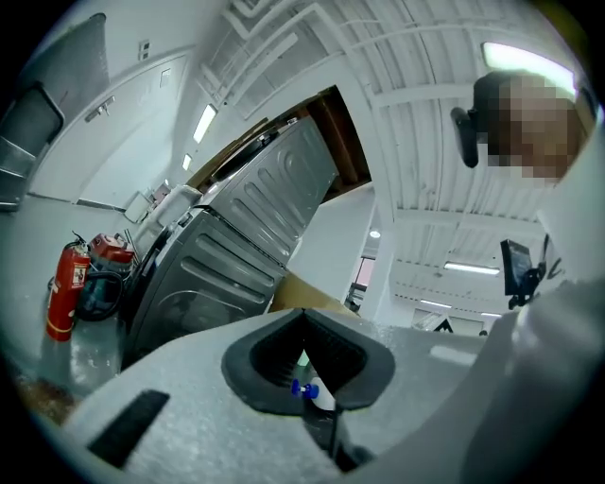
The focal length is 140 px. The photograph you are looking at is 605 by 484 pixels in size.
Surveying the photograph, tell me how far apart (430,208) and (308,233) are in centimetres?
197.0

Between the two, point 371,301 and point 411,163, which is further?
point 371,301

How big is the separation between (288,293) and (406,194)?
7.089 feet

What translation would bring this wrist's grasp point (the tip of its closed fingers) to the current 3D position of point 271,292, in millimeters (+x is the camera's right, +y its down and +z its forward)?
(-169, 221, 594)

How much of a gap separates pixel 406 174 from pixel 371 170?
55.7 centimetres

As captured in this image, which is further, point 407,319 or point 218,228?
point 407,319

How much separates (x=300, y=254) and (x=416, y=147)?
77.43 inches

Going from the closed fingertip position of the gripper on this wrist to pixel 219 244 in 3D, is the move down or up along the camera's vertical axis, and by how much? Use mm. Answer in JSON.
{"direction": "up", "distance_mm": 35}

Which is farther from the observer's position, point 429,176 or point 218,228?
point 429,176

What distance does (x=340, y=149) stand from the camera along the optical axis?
1.55 metres

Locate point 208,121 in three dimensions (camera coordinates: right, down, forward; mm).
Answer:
(-1558, -1952, 1695)

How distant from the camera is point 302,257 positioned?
183.1cm

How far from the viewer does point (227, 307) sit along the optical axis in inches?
20.85

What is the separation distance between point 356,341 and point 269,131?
2.849 feet

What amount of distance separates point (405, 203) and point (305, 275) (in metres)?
1.93

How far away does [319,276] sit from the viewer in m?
1.55

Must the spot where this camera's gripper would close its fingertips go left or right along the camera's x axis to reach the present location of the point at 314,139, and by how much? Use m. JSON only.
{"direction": "right", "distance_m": 0.064}

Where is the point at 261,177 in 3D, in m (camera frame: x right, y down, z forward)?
(-0.180, -0.270, 0.578)

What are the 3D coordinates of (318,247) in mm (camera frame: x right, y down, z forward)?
(193, 98, 1809)

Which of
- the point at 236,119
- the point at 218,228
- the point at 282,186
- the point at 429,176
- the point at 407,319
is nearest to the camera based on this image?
the point at 218,228

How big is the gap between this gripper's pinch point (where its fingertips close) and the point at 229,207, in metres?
0.51

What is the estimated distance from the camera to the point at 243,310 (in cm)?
59.0

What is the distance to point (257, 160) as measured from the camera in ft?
1.81

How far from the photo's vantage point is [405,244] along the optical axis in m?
2.78

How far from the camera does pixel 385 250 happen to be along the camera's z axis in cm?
219.4

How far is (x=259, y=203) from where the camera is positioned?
0.59 meters

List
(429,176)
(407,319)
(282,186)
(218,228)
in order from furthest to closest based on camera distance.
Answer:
(407,319) → (429,176) → (282,186) → (218,228)
